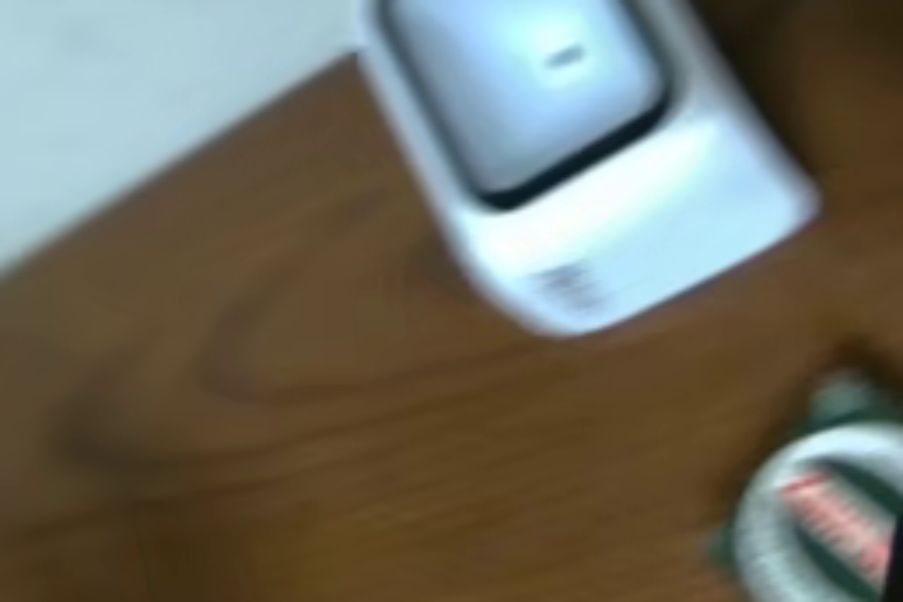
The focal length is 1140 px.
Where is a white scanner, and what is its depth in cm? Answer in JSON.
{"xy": [610, 176], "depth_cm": 30.7}
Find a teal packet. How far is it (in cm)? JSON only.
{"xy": [873, 460], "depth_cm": 31.0}
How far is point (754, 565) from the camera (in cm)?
32.1
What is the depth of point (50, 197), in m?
0.52
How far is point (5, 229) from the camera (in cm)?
53.0
